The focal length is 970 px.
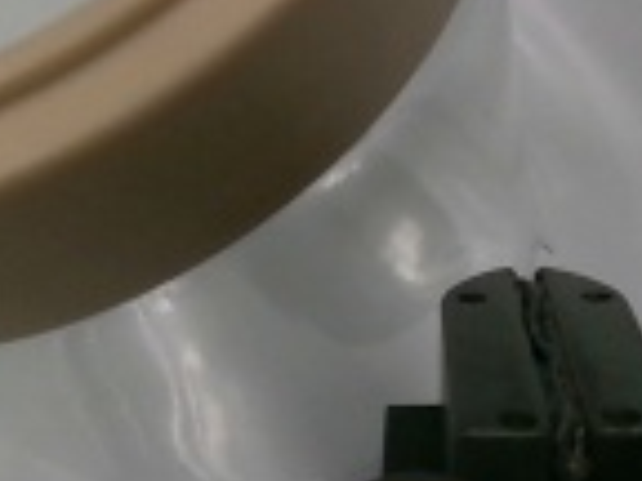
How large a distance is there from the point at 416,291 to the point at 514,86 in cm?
4.3

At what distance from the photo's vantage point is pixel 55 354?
6.21 inches

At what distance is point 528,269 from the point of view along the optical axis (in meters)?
0.138

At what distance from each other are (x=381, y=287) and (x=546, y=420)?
2.52 inches

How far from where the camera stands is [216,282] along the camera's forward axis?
6.04 inches

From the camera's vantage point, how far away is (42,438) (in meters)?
0.153

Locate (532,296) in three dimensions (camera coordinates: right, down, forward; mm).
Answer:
(24, 6, 106)

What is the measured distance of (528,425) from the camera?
3.05 inches

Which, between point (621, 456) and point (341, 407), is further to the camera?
point (341, 407)

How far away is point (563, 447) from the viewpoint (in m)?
0.077

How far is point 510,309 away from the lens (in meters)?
0.099

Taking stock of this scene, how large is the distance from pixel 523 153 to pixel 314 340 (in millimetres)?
45

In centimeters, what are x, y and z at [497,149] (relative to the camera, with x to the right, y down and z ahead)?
(2.8, -1.4, 15.2)

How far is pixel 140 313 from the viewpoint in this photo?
0.155m

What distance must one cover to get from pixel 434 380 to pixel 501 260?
0.068 feet

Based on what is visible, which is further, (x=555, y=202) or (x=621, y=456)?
(x=555, y=202)
